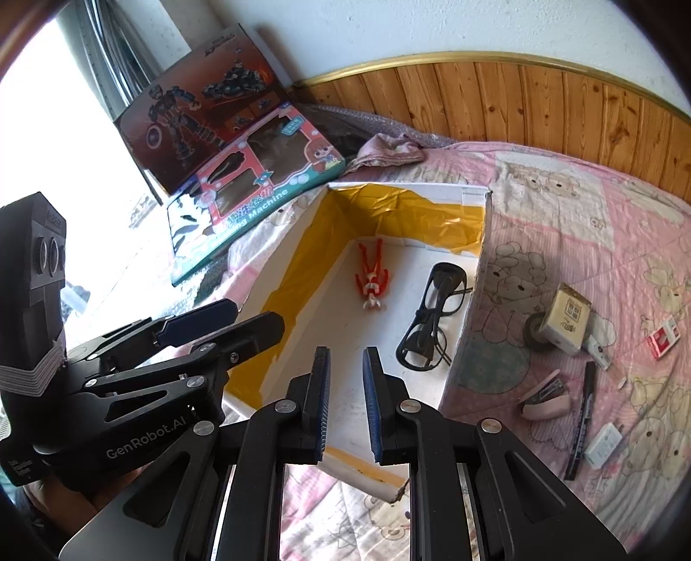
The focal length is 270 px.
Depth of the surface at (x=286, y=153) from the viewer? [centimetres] 55.2
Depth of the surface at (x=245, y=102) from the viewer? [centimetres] 56.7
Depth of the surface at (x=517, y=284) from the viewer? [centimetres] 29.6
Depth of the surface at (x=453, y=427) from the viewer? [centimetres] 7.0
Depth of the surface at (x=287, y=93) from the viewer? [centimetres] 58.6
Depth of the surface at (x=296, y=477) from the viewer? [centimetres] 25.4
